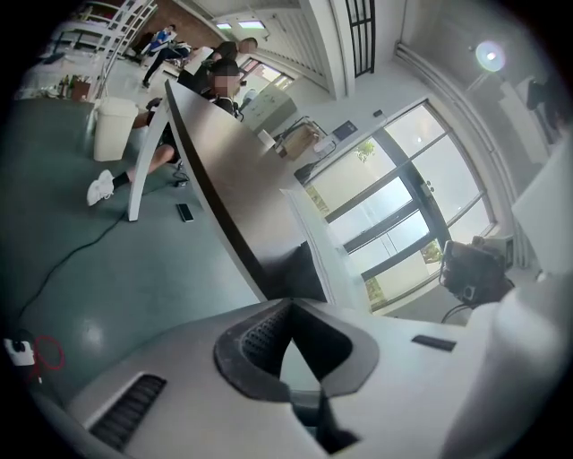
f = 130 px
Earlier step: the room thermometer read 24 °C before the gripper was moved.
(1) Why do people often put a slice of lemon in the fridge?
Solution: People often do it to help cut down on unpleasant smells.
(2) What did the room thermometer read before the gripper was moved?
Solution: 24 °C
(3) dist the point at x=377, y=177 to the table at x=233, y=189?
Solution: Roughly 3.24 m
(4) How far does the table at x=233, y=189 lie from the point of view of this shot?
Solution: Roughly 0.20 m
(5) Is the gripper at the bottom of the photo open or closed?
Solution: It looks partly open.
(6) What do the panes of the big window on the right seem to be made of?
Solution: The panes seem to be made of glass.
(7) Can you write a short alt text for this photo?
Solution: A tilted wide-angle view from a gripper shows a workroom with a long table, a large window and people seated in the background.
